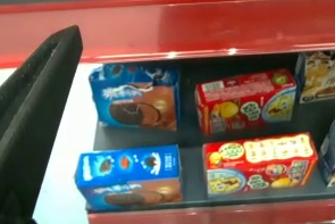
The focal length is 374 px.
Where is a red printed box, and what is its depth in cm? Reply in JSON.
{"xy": [244, 100], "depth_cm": 56.7}
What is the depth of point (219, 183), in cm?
51.6
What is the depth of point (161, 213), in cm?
53.9
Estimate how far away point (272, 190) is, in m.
0.544
